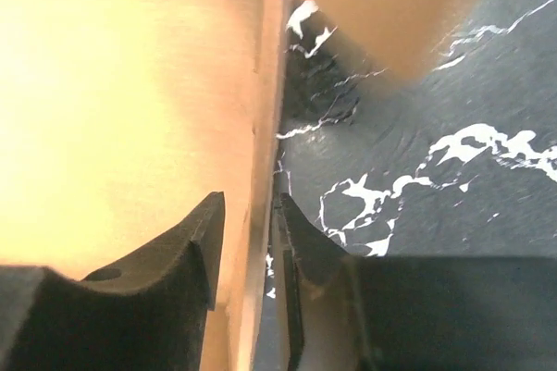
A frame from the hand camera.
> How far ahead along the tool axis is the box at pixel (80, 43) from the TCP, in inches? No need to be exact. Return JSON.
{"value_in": 3}
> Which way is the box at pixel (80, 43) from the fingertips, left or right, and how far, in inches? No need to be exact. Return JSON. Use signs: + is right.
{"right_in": -3}
